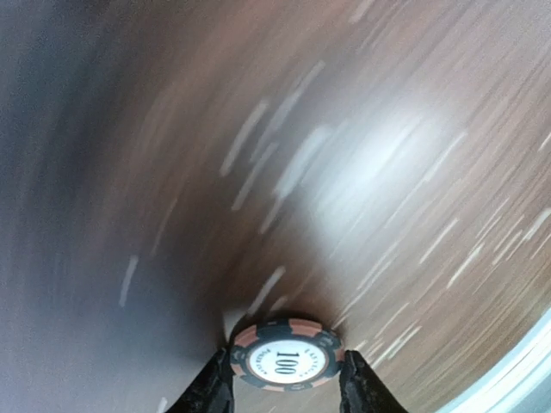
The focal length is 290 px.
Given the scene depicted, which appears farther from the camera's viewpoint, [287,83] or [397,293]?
[397,293]

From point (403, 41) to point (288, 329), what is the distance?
0.288ft

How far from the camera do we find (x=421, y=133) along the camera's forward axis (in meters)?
0.071

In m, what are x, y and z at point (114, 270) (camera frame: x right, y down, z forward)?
(-0.048, 0.016, 0.073)

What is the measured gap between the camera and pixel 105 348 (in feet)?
0.273

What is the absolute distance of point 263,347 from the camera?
0.084m

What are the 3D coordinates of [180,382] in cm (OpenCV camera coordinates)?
(-3.9, 6.4, 9.4)

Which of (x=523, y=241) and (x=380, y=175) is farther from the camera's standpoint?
(x=523, y=241)

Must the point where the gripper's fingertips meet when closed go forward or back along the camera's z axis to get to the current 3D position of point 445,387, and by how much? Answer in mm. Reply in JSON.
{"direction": "forward", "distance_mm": 37}

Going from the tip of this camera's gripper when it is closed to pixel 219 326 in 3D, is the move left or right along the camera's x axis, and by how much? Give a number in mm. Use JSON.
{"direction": "left", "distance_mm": 21}

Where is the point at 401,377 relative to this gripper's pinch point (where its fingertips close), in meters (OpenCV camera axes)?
(0.055, 0.023, 0.021)

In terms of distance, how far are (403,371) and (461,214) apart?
7.7 centimetres

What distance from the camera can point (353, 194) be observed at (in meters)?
0.074

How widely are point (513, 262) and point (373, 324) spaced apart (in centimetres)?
7.1

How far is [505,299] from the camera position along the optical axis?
0.108 m

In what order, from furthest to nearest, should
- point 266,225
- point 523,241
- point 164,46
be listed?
point 523,241 > point 266,225 > point 164,46

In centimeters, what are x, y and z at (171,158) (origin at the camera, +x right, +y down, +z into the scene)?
(-2.6, -1.3, 6.4)

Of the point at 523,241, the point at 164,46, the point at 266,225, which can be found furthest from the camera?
the point at 523,241

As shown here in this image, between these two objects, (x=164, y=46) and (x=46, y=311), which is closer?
(x=164, y=46)

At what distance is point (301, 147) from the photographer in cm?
6.8

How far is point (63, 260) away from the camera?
6.9cm

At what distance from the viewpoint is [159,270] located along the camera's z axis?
0.245 feet

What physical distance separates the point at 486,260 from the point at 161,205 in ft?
0.377

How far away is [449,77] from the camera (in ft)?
0.215

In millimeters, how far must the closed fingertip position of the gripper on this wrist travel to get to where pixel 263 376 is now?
9

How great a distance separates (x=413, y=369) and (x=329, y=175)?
4.12 inches

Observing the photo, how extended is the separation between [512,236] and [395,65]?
8.5 cm
